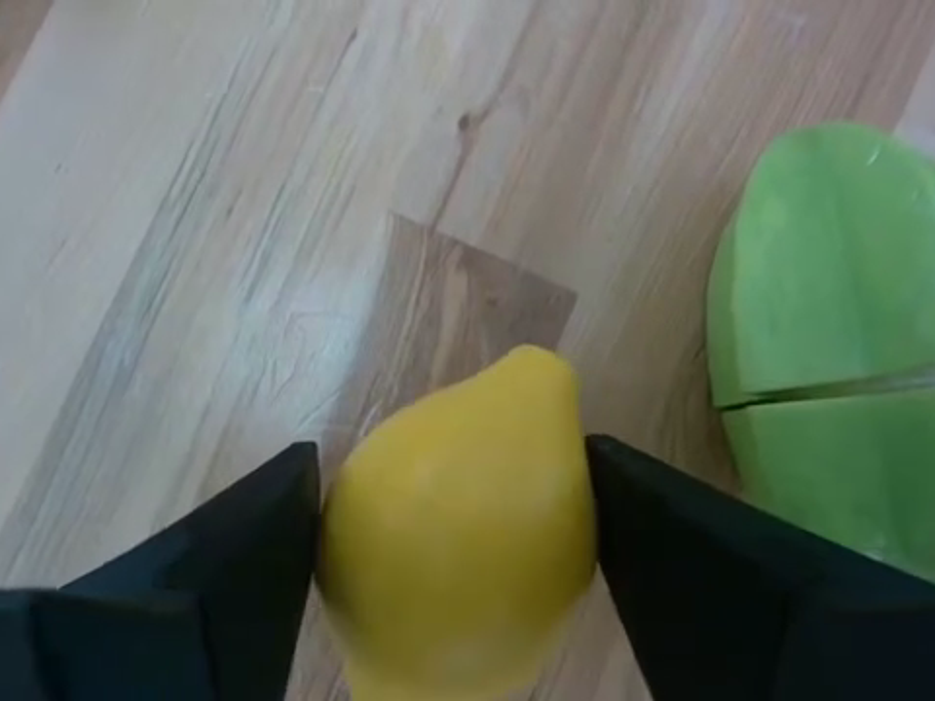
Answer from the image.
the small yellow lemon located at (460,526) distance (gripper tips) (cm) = 2
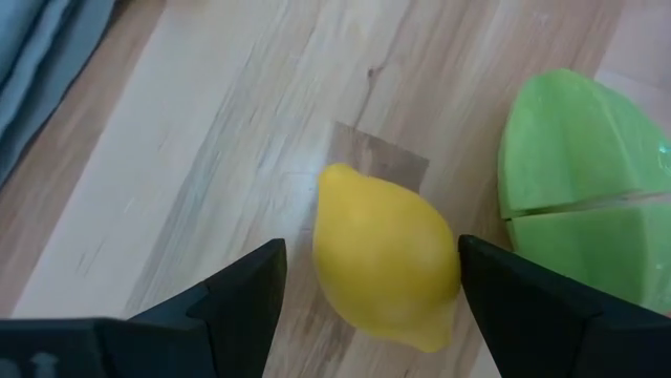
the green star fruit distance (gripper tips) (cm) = 6
